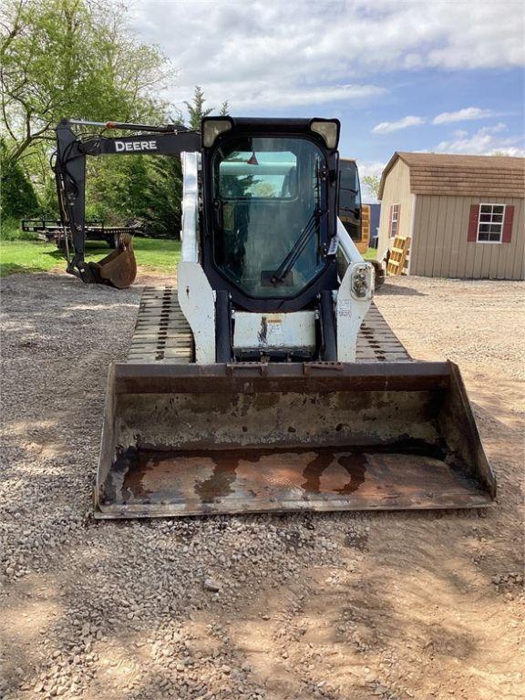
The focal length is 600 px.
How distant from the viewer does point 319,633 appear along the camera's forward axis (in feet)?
8.95

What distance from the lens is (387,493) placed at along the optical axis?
3.77 metres

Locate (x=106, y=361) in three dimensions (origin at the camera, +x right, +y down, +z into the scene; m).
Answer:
(-1.83, 0.13, 7.02)

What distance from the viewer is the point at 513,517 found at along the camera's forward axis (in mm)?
3787

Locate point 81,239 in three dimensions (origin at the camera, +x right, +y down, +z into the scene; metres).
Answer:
(-2.97, -1.82, 9.84)

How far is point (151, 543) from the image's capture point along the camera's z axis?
3342 mm

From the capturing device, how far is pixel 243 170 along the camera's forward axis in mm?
4992

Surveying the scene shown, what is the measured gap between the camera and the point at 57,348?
7.51 meters

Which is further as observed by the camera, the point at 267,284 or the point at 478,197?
the point at 478,197

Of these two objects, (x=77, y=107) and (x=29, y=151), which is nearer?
(x=77, y=107)

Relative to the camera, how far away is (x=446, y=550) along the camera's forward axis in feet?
11.2

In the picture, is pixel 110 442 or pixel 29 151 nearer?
pixel 110 442

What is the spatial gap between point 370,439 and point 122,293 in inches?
351

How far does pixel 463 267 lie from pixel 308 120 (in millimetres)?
14713

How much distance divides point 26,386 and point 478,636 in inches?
188

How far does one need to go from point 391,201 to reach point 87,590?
19.2 m

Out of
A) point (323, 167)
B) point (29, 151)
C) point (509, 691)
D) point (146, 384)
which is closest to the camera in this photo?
point (509, 691)

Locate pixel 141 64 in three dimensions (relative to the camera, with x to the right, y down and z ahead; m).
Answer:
(-5.64, -13.35, 28.02)

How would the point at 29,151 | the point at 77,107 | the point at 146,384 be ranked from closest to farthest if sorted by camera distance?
the point at 146,384
the point at 77,107
the point at 29,151

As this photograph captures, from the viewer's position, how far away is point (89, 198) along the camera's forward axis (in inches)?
1070

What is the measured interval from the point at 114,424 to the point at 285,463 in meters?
1.18

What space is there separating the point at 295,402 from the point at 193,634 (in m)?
1.92

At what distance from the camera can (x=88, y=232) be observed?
1756 centimetres
